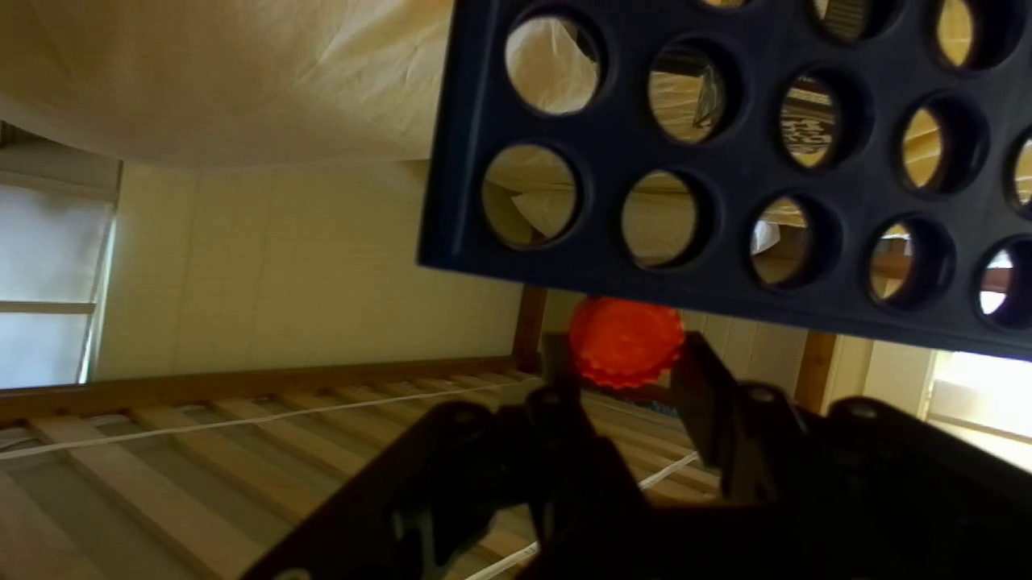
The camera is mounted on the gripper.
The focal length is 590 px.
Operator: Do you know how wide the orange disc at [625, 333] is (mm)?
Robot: 30 mm
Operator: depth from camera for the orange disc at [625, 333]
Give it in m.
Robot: 0.156 m
